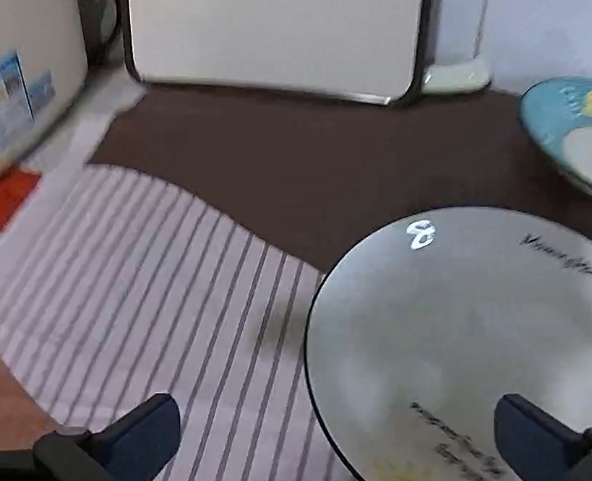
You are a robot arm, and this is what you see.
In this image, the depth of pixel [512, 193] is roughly 37.4 centimetres.
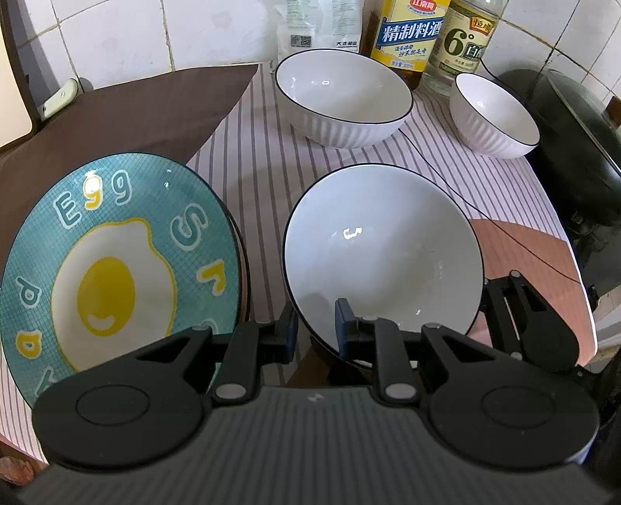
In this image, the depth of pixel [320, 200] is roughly 16.5 centimetres.
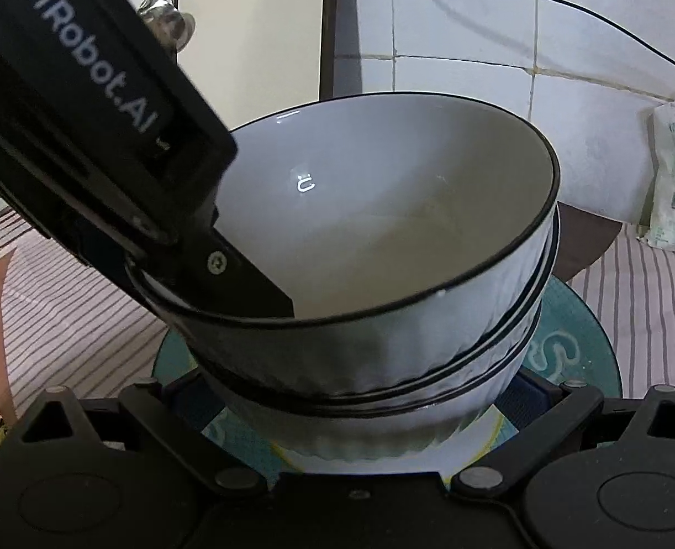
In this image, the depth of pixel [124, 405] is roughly 7.4 centimetres.
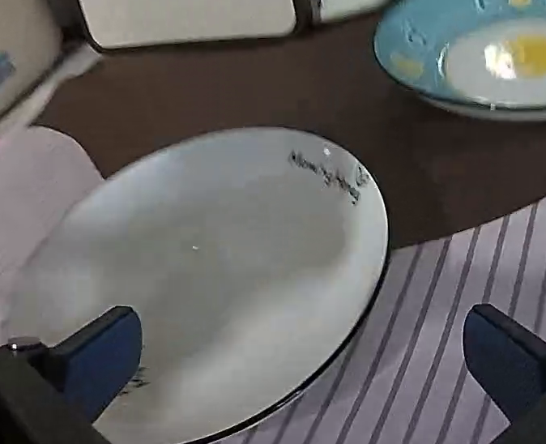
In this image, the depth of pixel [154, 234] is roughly 34.5 centimetres.
